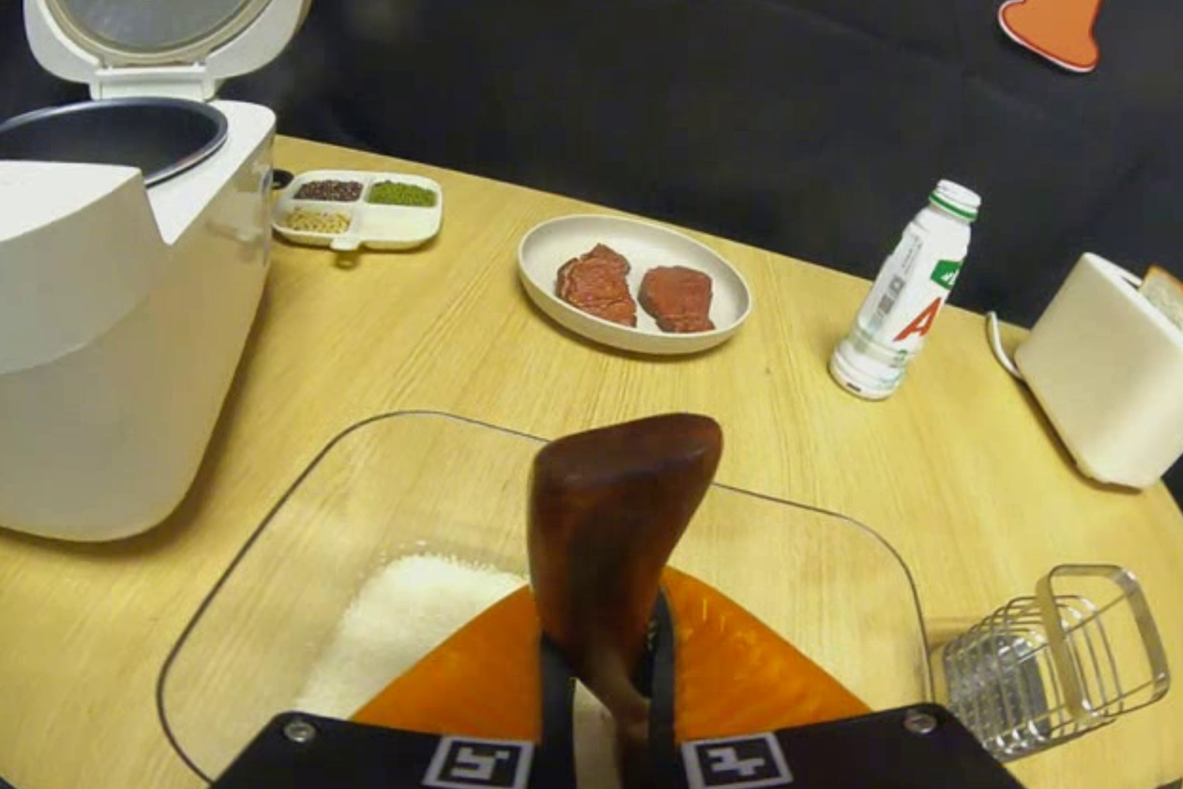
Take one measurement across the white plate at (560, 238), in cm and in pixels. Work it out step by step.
Real size ≈ 20.5 cm
Opposite edges: (518, 257), (748, 314)
Apparent size = √((748 − 518)² + (314 − 257)²) = 237 px
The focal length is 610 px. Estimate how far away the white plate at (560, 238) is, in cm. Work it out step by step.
Distance = focal length × real size / apparent size = 610 × 20.5 / 237 = 52.8 cm
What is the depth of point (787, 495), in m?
0.343
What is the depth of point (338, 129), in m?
0.753
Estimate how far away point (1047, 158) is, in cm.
59.4
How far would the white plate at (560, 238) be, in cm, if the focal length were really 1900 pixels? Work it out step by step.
Distance = focal length × real size / apparent size = 1900 × 20.5 / 237 = 164.3 cm
